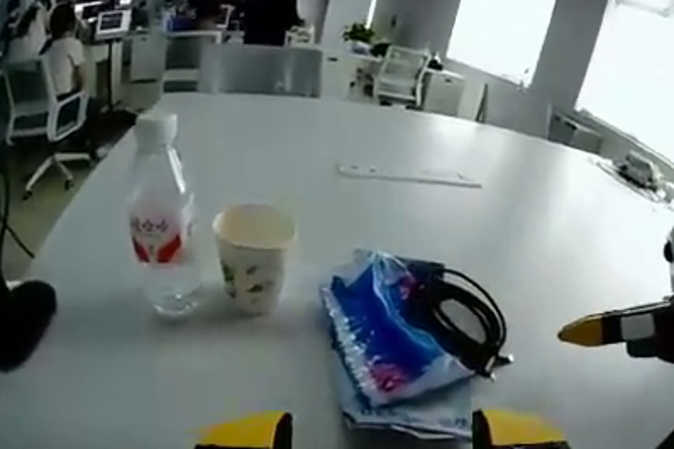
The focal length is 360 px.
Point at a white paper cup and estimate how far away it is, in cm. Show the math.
Location: (254, 234)
Edges: (254, 205), (254, 312)
Size in the image = 312 − 205 = 107 px
Real size ≈ 9.5 cm
Depth = focal length × real size ÷ size in the image = 360 × 9.5 ÷ 107 = 32.0 cm
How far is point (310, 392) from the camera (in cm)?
25.8
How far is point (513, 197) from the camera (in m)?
0.701
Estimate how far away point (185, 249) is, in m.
0.248
